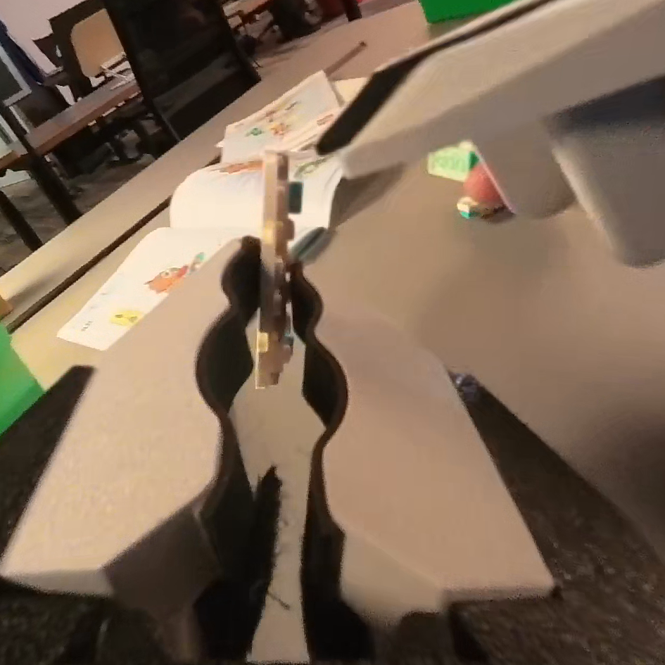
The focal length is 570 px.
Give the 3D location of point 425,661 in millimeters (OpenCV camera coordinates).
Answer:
(8, 33, 59)

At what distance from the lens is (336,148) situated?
15.0 cm

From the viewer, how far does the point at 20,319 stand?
17.88 inches

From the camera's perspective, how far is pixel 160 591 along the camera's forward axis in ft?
0.22

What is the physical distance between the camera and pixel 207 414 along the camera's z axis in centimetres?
8.5

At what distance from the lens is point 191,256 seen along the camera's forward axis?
0.38 m

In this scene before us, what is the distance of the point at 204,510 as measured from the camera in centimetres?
7.1

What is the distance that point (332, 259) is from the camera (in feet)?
1.05

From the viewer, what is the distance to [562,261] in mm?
244

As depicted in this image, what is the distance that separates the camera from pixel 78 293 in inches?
17.37
